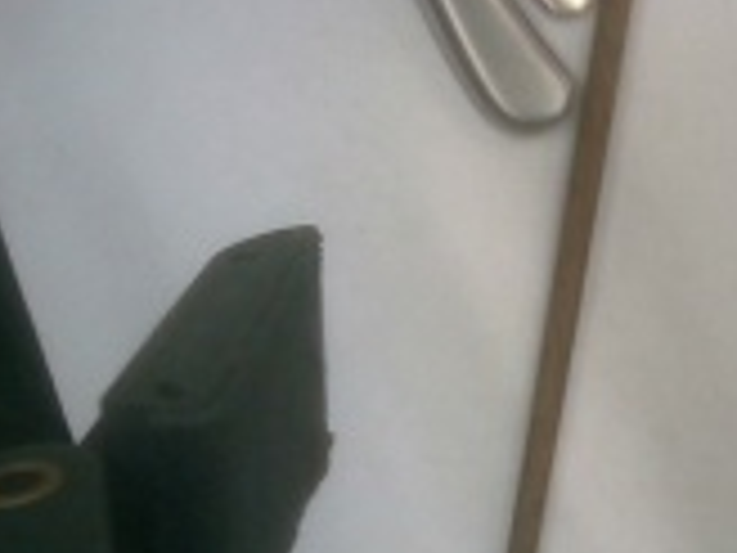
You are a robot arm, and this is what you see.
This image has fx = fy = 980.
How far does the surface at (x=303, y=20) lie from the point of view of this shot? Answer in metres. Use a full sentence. The camera's distance to the surface at (x=303, y=20) comes out to 0.212 m.
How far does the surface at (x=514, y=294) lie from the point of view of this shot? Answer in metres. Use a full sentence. The camera's distance to the surface at (x=514, y=294) comes out to 0.198 m.
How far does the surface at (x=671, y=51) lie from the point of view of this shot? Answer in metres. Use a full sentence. The camera's distance to the surface at (x=671, y=51) comes out to 0.202 m.
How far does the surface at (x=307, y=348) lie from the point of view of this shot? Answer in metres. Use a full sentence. The camera's distance to the surface at (x=307, y=348) comes out to 0.096 m.
